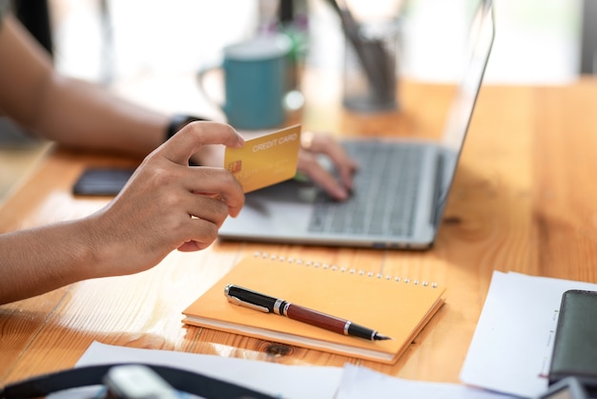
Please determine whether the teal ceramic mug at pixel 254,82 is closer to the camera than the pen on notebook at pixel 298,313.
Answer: nope
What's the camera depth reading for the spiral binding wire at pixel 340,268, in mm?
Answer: 1051mm
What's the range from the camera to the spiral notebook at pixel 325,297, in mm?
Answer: 994mm
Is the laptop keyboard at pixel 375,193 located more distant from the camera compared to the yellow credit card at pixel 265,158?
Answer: yep
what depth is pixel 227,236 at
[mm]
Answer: 1129mm
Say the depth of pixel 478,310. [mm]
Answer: 990mm
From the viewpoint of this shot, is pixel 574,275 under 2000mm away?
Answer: yep
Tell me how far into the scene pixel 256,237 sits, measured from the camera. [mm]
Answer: 1127mm
